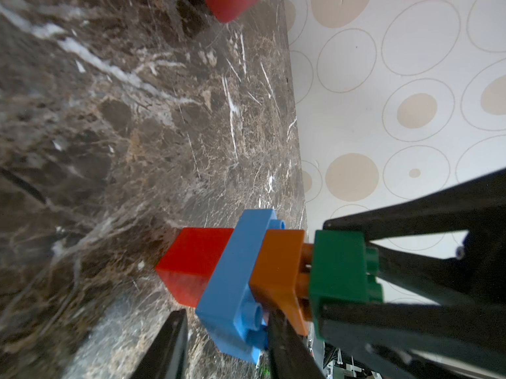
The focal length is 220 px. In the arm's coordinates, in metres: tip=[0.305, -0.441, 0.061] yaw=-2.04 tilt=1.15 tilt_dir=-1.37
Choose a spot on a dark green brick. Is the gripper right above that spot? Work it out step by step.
Dark green brick: at (339, 269)
Going straight down, the gripper lands at: (225, 321)
Error right in the image ~ 0.008 m
Error up in the image ~ 0.023 m
Image right, in the arm's axes = (cos(yaw), sin(yaw)) = (cos(-2.04), sin(-2.04)) = (-0.452, -0.892)
Image up, in the arm's axes = (-sin(yaw), cos(yaw)) = (0.892, -0.452)
Move = error right * image right + error up * image up = 0.008 * (-0.452, -0.892) + 0.023 * (0.892, -0.452) = (0.017, -0.018) m
Goal = tip + move = (0.305, -0.441) + (0.017, -0.018) = (0.322, -0.459) m
Length of the move = sqrt(0.017**2 + (-0.018)**2) = 0.025 m
Lined up (within 0.02 m)? 0.025 >= 0.02, so no
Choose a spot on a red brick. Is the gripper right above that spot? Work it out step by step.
Red brick: at (193, 263)
Going straight down, the gripper lands at: (225, 321)
Error right in the image ~ 0.007 m (measured in the arm's xy plane; from this camera angle, the point appears left of the landing spot)
Error up in the image ~ 0.021 m
Image right, in the arm's axes = (cos(yaw), sin(yaw)) = (cos(-2.04), sin(-2.04)) = (-0.452, -0.892)
Image up, in the arm's axes = (-sin(yaw), cos(yaw)) = (0.892, -0.452)
Move = error right * image right + error up * image up = 0.007 * (-0.452, -0.892) + 0.021 * (0.892, -0.452) = (0.016, -0.016) m
Goal = tip + move = (0.305, -0.441) + (0.016, -0.016) = (0.321, -0.457) m
Length of the move = sqrt(0.016**2 + (-0.016)**2) = 0.023 m
Lined up (within 0.02 m)? 0.023 >= 0.02, so no
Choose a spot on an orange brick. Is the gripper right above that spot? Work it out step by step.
Orange brick: at (280, 269)
Going straight down, the gripper lands at: (225, 321)
Error right in the image ~ 0.007 m
Error up in the image ~ 0.022 m
Image right, in the arm's axes = (cos(yaw), sin(yaw)) = (cos(-2.04), sin(-2.04)) = (-0.452, -0.892)
Image up, in the arm's axes = (-sin(yaw), cos(yaw)) = (0.892, -0.452)
Move = error right * image right + error up * image up = 0.007 * (-0.452, -0.892) + 0.022 * (0.892, -0.452) = (0.016, -0.016) m
Goal = tip + move = (0.305, -0.441) + (0.016, -0.016) = (0.321, -0.457) m
Length of the move = sqrt(0.016**2 + (-0.016)**2) = 0.023 m
Lined up (within 0.02 m)? 0.023 >= 0.02, so no
